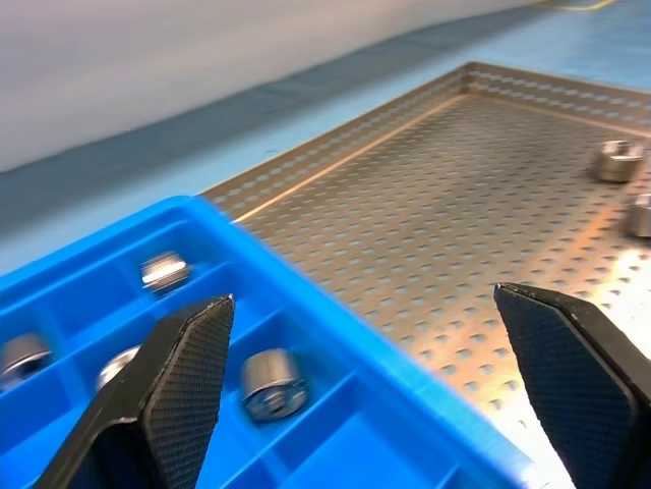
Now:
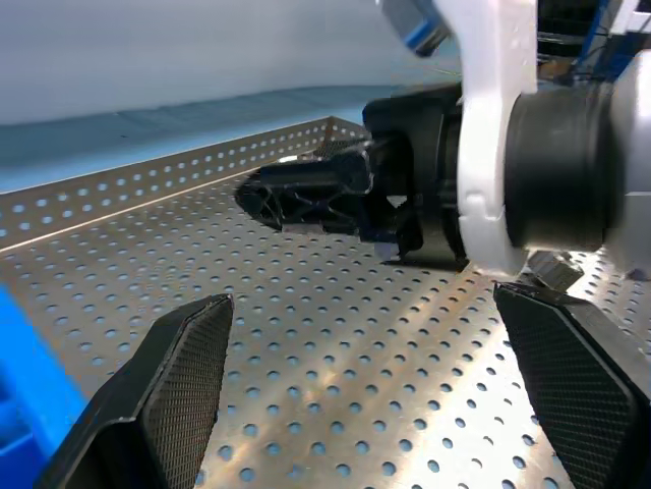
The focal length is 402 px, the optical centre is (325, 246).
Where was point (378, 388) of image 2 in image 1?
hidden
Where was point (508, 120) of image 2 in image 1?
out of view
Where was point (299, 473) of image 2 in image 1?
hidden
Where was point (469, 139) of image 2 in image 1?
out of view
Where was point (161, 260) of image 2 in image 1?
[347, 225]
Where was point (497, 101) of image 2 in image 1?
out of view
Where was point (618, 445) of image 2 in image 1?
on the gripper
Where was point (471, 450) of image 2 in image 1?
out of view
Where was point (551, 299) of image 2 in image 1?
on the gripper
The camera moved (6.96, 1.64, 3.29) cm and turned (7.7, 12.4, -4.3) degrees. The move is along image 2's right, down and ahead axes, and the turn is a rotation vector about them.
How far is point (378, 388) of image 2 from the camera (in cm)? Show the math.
Match in image 1: hidden, so can't triangulate
Depth by eye ~ 22.3 cm
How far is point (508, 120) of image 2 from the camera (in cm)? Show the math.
Match in image 1: out of view, so can't triangulate
Depth by eye ~ 10.0 cm
